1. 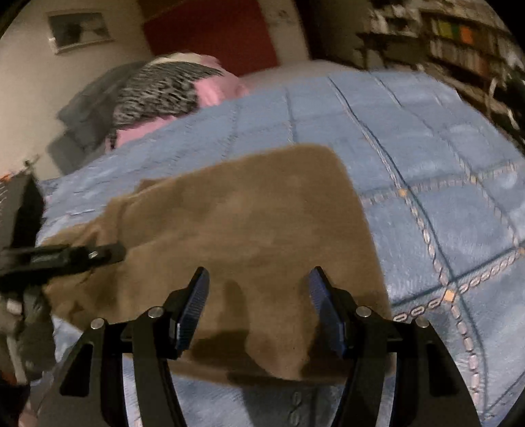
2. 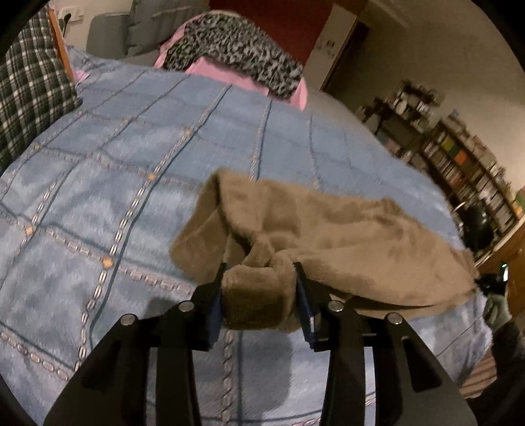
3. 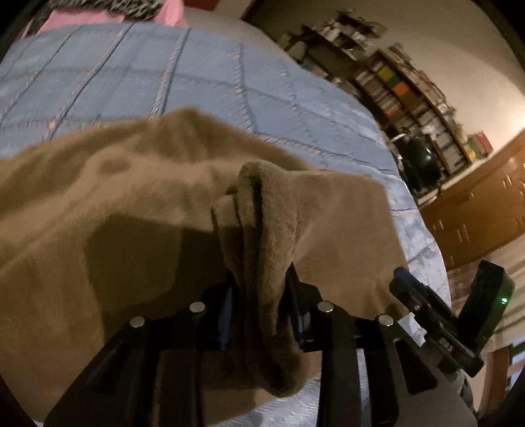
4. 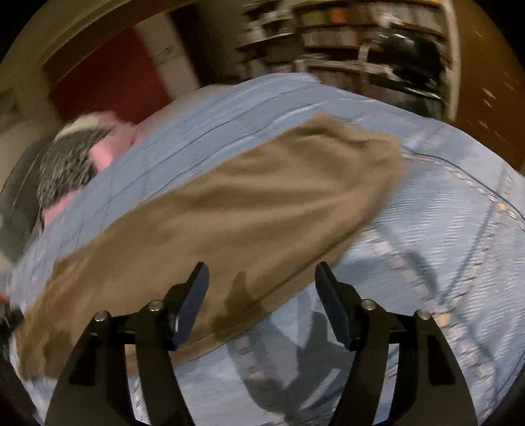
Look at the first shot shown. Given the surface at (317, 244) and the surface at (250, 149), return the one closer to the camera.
The surface at (317, 244)

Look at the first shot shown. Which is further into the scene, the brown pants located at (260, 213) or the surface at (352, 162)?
The surface at (352, 162)

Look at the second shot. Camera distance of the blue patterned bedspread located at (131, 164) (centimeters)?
23.4 cm

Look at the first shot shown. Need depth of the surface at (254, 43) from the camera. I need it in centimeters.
246.4 cm

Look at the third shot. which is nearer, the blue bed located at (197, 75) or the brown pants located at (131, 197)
The brown pants

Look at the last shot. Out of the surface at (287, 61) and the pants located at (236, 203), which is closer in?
The pants located at (236, 203)

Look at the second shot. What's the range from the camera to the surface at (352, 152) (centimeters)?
55.7 cm

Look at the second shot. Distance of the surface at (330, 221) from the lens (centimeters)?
27.4 cm

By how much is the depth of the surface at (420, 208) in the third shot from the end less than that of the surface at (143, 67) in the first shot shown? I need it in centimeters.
121.8 cm

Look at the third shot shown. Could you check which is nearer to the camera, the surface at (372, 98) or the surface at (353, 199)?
The surface at (353, 199)

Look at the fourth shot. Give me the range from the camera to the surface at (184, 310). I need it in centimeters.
7.3 cm

